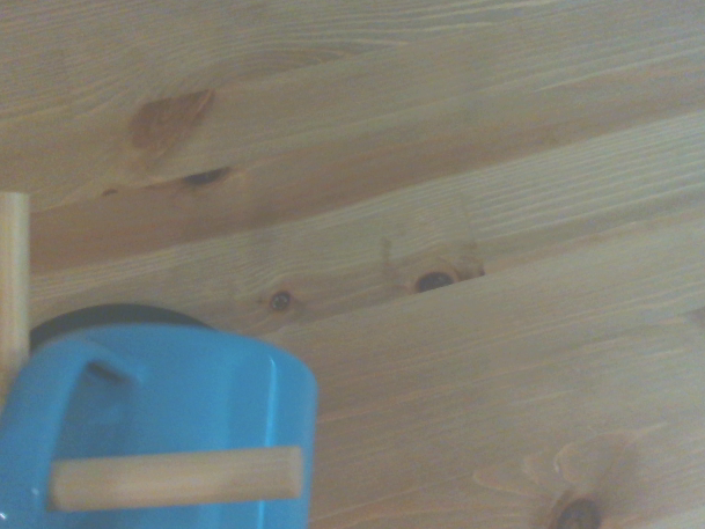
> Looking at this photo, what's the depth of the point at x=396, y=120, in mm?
388 millimetres
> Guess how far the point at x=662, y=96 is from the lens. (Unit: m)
0.396 metres
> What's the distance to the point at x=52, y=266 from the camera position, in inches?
14.2 inches
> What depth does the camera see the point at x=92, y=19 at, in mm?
397 millimetres
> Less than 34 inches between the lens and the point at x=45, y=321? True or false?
true
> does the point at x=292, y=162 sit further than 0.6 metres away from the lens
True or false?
false
